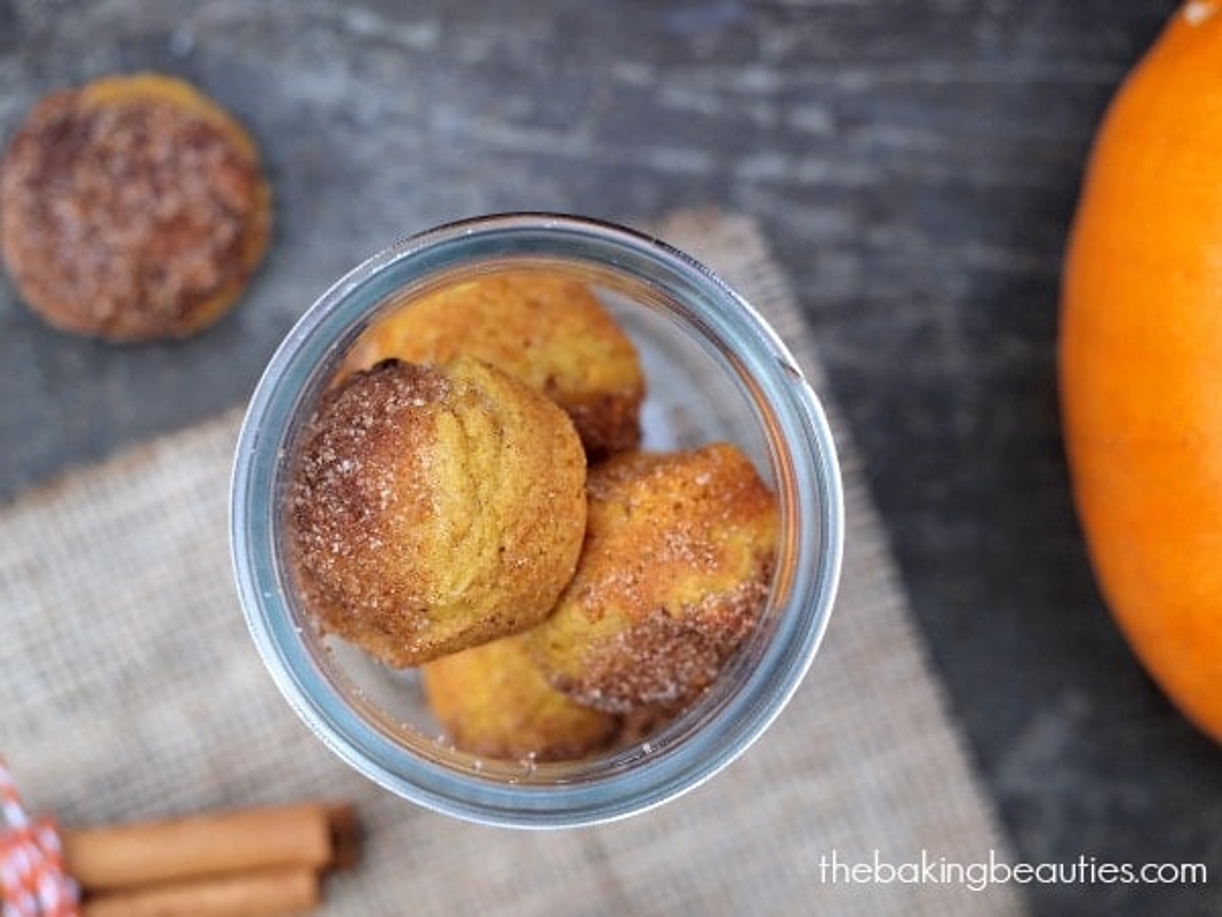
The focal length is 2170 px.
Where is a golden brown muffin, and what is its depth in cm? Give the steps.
Position in the image: (434, 510)
Opposite edges: (324, 628), (540, 396)
Span in the image = √((540 - 324)² + (628 - 396)²) = 317 px
Actual span ≈ 4.6 cm
Distance from the camera = focal length · actual span / span in the image = 2170 · 4.6 / 317 = 31.5 cm
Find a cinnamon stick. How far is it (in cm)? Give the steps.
Position in the image: (204, 846)
Opposite edges: (64, 860), (351, 822)
Span in the image = √((351 - 64)² + (860 - 822)²) = 290 px
Actual span ≈ 5.6 cm
Distance from the camera = focal length · actual span / span in the image = 2170 · 5.6 / 290 = 41.9 cm
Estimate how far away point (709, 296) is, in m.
0.32
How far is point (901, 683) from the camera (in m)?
0.44
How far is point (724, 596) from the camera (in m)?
0.33
